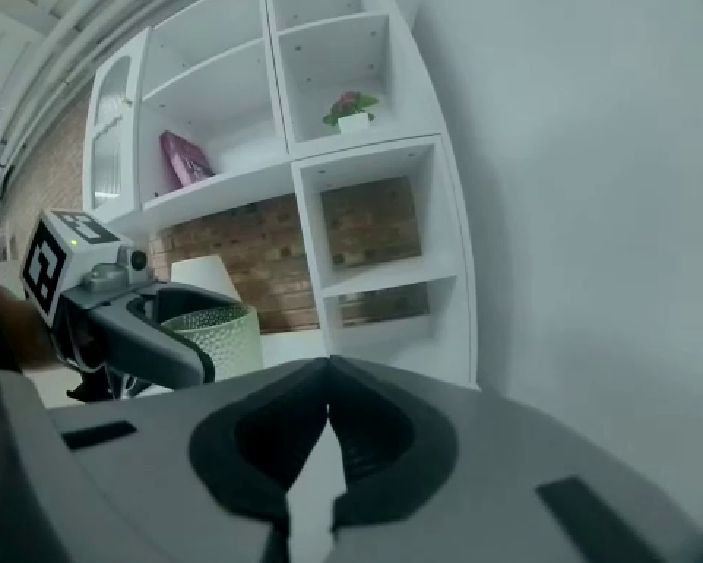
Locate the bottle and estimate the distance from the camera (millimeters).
not visible
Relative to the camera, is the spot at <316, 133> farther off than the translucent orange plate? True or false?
translucent orange plate not found
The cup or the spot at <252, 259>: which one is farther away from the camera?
spot at <252, 259>
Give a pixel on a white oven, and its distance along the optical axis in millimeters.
no white oven visible
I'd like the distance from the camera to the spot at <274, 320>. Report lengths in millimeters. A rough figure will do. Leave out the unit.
750
